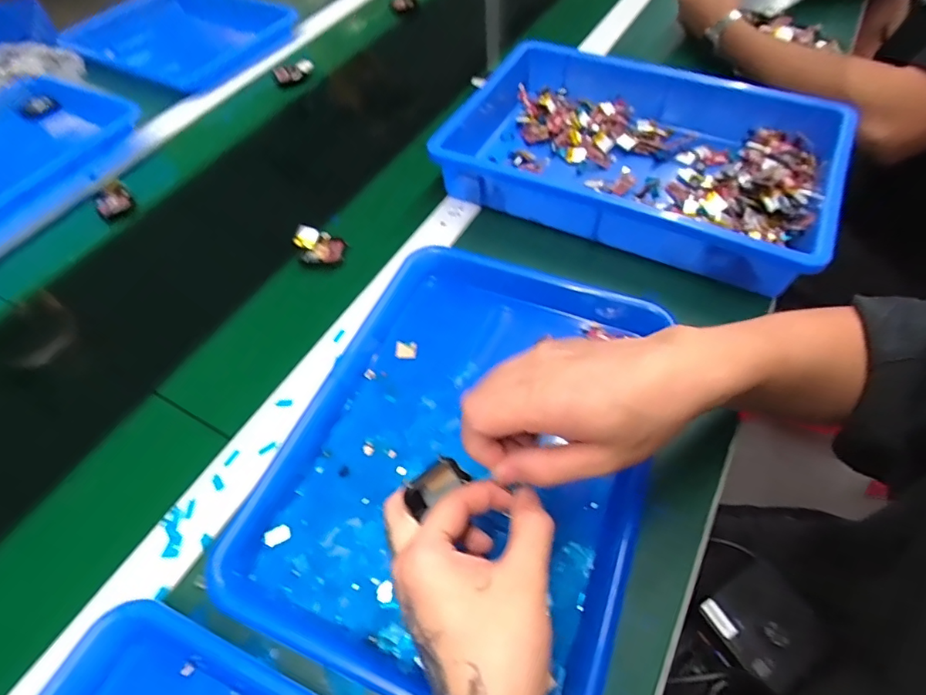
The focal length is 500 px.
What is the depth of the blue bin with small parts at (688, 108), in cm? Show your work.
Edges: (434, 132), (840, 219)
Real size ≈ 44.9 cm
Apparent size = √((840 − 434)² + (219 − 132)²) = 415 px
Depth = focal length × real size ÷ apparent size = 500 × 44.9 ÷ 415 = 54.1 cm
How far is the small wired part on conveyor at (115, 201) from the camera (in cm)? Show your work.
Edges: (97, 212), (129, 191)
Real size ≈ 4.5 cm
Apparent size = √((129 − 97)² + (212 − 191)²) = 38 px
Depth = focal length × real size ÷ apparent size = 500 × 4.5 ÷ 38 = 59.2 cm
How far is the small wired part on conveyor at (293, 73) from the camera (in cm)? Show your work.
Edges: (274, 78), (314, 65)
Real size ≈ 6.1 cm
Apparent size = √((314 − 274)² + (78 − 65)²) = 42 px
Depth = focal length × real size ÷ apparent size = 500 × 6.1 ÷ 42 = 72.6 cm
